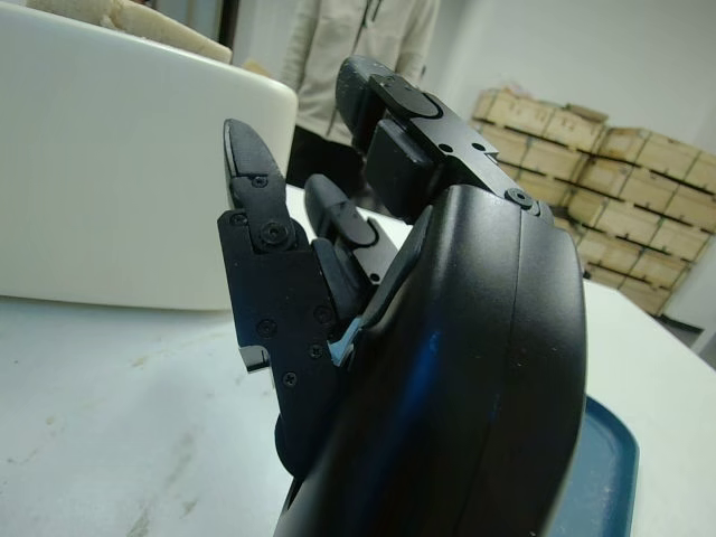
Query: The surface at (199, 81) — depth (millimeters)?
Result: Roughly 192 mm.
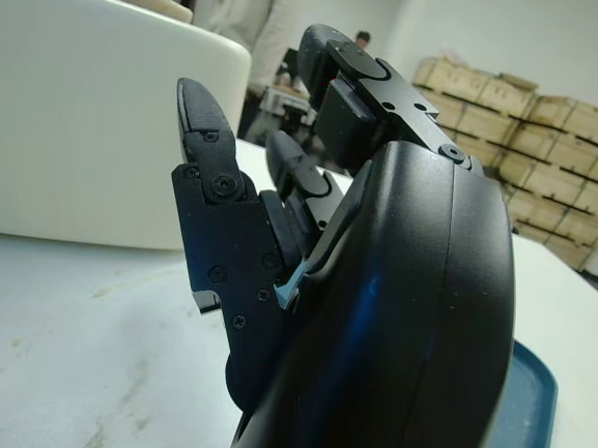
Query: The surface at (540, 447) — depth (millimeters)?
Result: Roughly 227 mm.
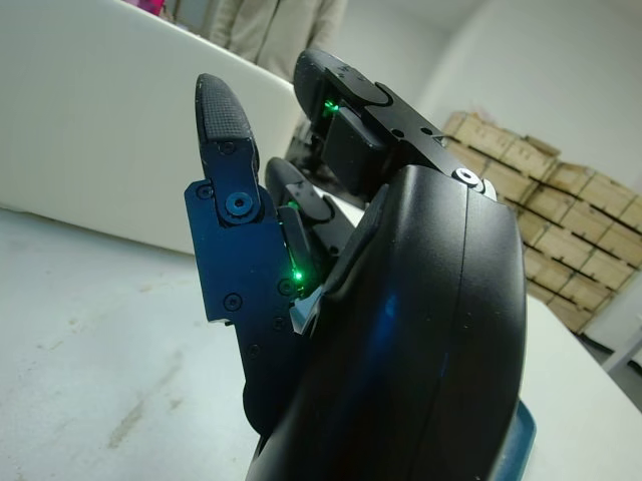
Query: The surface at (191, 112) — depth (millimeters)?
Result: Roughly 228 mm.
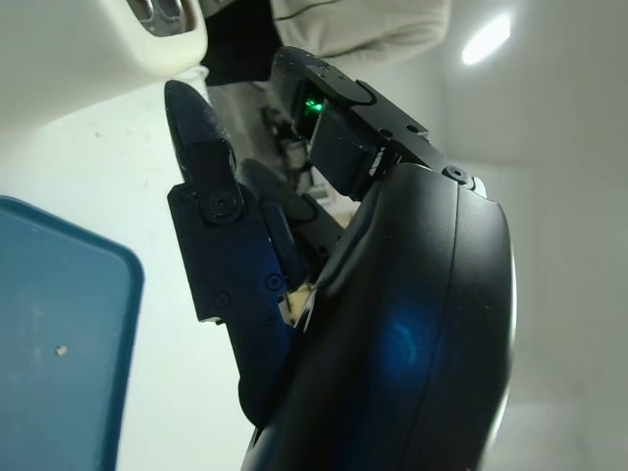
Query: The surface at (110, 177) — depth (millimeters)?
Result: Roughly 311 mm.
